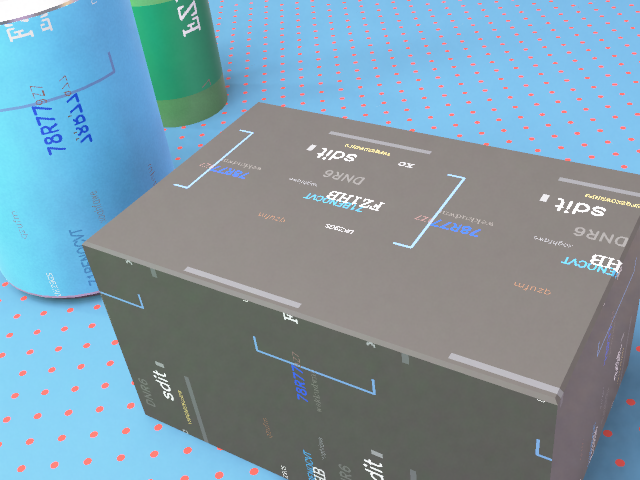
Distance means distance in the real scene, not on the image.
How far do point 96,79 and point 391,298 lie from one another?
0.429 feet

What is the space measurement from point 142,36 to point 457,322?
25.0 cm

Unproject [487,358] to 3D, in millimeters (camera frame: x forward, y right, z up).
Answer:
(154, 33, -23)

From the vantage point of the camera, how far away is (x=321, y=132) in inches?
9.10

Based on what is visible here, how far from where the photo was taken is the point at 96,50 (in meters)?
0.244

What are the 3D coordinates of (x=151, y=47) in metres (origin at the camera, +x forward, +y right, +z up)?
(0.362, -0.077, 0.088)

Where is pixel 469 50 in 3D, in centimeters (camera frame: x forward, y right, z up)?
(41.9, 7.9, 10.0)

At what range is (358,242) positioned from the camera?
18.8cm

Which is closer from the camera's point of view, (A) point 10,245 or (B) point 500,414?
(B) point 500,414

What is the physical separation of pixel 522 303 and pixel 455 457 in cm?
3.6

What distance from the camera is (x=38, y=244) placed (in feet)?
0.887

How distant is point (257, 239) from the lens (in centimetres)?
19.3

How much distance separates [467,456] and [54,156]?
0.160 metres

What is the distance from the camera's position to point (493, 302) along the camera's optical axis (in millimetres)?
166

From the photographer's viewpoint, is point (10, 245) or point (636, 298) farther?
point (10, 245)

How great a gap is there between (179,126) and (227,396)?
209 millimetres

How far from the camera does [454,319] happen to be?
6.43 inches

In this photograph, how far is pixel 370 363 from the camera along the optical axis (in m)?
0.166

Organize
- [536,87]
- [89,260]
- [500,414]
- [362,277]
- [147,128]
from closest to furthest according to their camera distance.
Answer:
1. [500,414]
2. [362,277]
3. [89,260]
4. [147,128]
5. [536,87]

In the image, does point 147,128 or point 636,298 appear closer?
point 636,298

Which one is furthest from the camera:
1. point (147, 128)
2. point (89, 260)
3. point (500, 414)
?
point (147, 128)

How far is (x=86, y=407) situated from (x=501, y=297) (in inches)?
5.62

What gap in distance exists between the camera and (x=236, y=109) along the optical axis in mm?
395
